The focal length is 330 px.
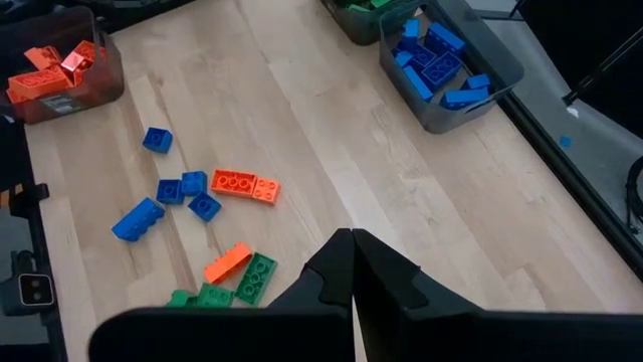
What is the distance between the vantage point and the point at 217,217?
480mm

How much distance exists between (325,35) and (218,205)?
35.7cm

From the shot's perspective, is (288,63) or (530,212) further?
(288,63)

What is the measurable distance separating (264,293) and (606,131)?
5.354ft

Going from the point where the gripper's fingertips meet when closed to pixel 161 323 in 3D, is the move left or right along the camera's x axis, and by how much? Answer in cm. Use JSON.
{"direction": "left", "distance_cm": 2.8}

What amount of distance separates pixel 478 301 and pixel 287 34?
531 millimetres

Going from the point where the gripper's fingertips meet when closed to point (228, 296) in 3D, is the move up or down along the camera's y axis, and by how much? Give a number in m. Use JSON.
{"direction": "down", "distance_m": 0.128}

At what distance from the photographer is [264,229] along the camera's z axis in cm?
47.1

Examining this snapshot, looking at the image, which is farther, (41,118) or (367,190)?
(41,118)

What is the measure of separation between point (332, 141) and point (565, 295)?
15.04 inches

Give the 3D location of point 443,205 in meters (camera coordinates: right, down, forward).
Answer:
(0.174, 0.032, 0.472)

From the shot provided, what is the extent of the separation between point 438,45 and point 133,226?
540 millimetres

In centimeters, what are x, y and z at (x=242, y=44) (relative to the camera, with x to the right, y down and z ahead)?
(-14.7, -25.3, 59.1)

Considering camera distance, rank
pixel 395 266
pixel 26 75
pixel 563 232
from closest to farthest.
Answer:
pixel 395 266, pixel 563 232, pixel 26 75

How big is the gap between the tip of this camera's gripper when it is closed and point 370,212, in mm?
369

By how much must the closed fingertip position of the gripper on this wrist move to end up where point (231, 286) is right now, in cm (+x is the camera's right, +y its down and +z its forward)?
(-13.5, 12.0, 33.1)

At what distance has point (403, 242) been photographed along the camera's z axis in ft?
1.496

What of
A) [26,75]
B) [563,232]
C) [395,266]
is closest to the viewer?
[395,266]

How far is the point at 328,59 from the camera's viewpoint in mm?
569

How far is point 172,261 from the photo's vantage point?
0.461 meters

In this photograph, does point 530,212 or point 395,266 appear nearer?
point 395,266

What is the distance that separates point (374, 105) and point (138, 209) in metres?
0.390

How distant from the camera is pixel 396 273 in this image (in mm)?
72

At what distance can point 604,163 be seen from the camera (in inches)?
52.27

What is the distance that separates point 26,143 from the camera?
21.32 inches

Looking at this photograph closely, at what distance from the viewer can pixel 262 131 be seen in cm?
52.7

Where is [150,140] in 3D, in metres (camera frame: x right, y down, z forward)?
(-0.273, -0.068, 0.510)
